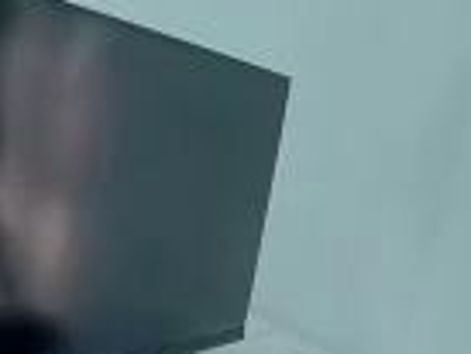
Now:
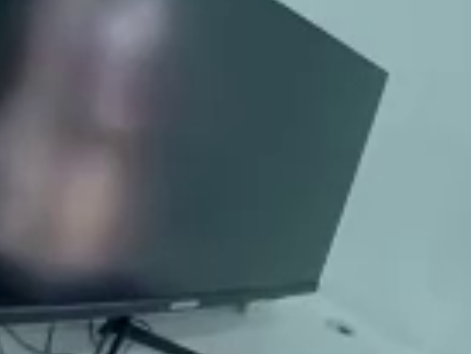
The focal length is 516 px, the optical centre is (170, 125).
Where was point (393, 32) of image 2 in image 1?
[320, 43]
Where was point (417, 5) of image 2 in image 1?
out of view
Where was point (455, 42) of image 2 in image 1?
[390, 34]
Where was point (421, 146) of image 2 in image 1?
[367, 153]
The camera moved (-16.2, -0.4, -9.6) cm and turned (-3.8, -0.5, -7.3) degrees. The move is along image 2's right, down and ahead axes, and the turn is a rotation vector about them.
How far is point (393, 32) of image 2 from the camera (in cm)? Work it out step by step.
Same point in image 1: (320, 43)
Lens distortion: too large to triangulate
Depth: about 116.2 cm
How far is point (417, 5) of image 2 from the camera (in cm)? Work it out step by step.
Same point in image 1: out of view, so can't triangulate
Depth: about 112.8 cm
